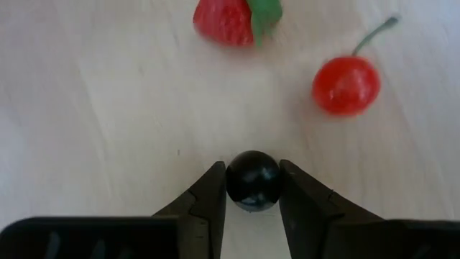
### Suppose the strawberry at (229, 20) and the red cherry at (346, 85) swapped spots. In the image, which side of the red cherry at (346, 85) would the strawberry at (229, 20) then be on: right or left?
Right

### A hand sweeping in sideways from the right side of the frame would come level with which one first, the strawberry at (229, 20) or the red cherry at (346, 85)?
The red cherry

